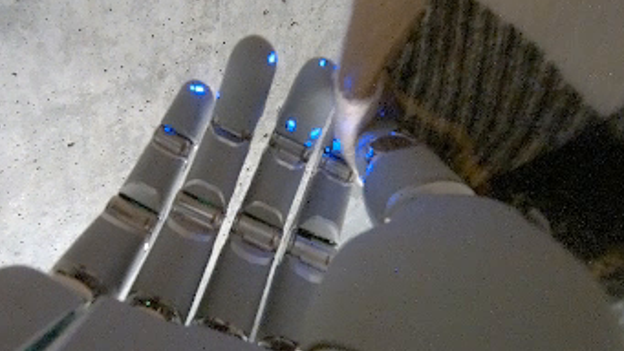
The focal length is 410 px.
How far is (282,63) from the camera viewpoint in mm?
632

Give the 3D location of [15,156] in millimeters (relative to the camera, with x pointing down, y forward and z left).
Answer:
(-22, 434, 347)

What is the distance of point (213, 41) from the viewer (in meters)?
0.53

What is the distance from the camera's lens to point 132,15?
444 mm

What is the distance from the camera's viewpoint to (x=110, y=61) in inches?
17.83

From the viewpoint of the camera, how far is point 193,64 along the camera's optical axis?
0.53 m

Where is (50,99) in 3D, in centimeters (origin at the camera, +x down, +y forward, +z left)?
(-7.9, 42.8, 29.3)

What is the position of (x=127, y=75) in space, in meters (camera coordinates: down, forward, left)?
(-0.110, 0.476, 0.223)

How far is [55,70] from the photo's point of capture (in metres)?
0.42

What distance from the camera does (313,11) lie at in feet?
2.01

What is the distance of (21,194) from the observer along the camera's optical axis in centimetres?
46.5

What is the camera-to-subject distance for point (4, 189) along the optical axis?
447mm
